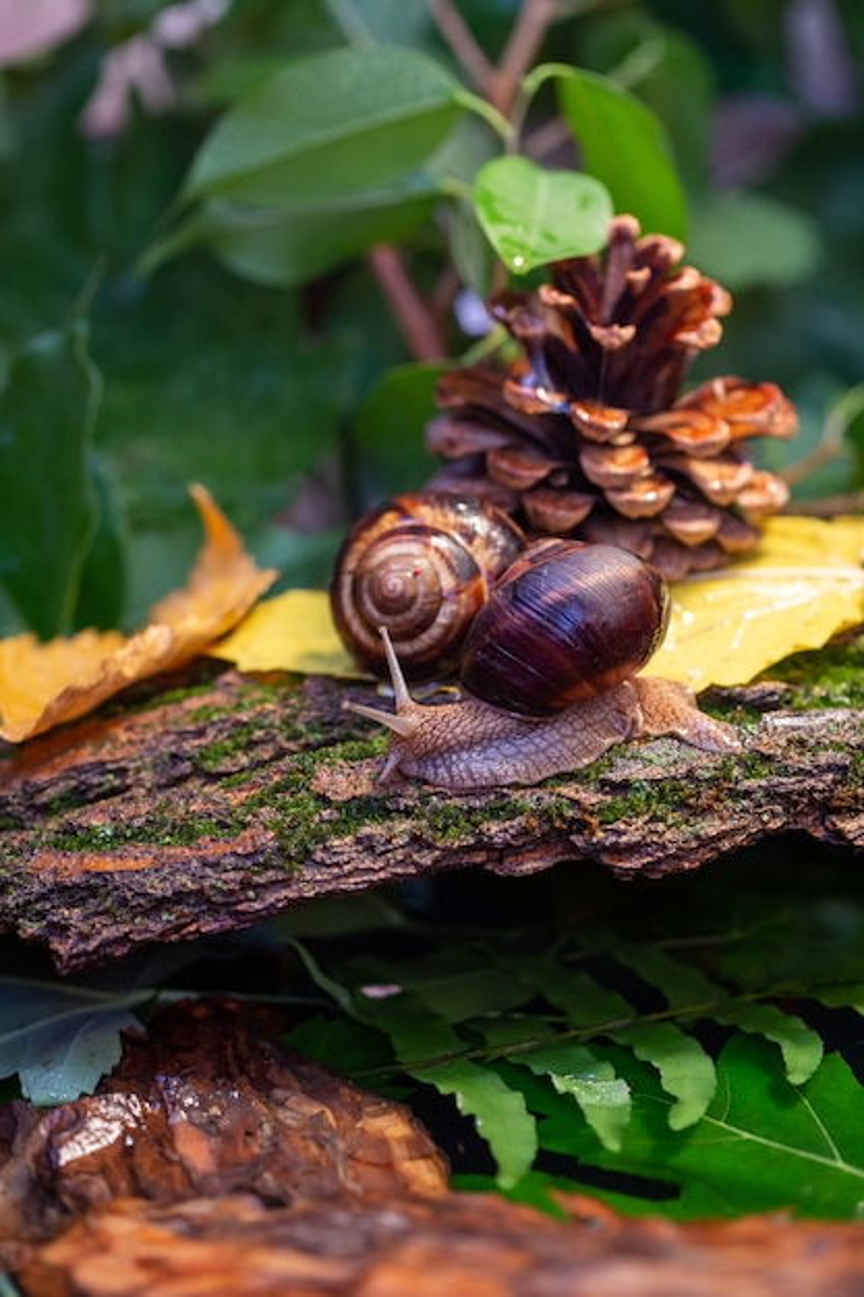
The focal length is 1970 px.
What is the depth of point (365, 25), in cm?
46.8
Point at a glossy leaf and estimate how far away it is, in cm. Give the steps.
Position in the image: (297, 233)
Edges: (146, 255), (429, 212)
Apparent span = √((429 - 146)² + (255 - 212)²) = 286 px
Actual span ≈ 6.4 cm
Distance = focal length × actual span / apparent span = 1970 × 6.4 / 286 = 44.1 cm
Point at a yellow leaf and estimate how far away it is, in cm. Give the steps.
Position in the image: (289, 639)
Edges: (216, 645), (340, 641)
Apparent span = √((340 - 216)² + (645 - 641)²) = 124 px
Actual span ≈ 2.3 cm
Distance = focal length × actual span / apparent span = 1970 × 2.3 / 124 = 36.5 cm
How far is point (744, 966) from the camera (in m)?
0.34
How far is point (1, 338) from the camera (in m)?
0.48
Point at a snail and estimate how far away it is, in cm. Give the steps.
Position in the image: (545, 674)
Edges: (388, 748), (666, 620)
Apparent span = √((666 - 388)² + (748 - 620)²) = 306 px
Actual span ≈ 5.0 cm
Distance = focal length × actual span / apparent span = 1970 × 5.0 / 306 = 32.2 cm
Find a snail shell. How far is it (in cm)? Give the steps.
Position in the image: (564, 626)
Edges: (463, 684), (659, 574)
Apparent span = √((659 - 463)² + (684 - 574)²) = 225 px
Actual span ≈ 3.7 cm
Distance = focal length × actual span / apparent span = 1970 × 3.7 / 225 = 32.4 cm
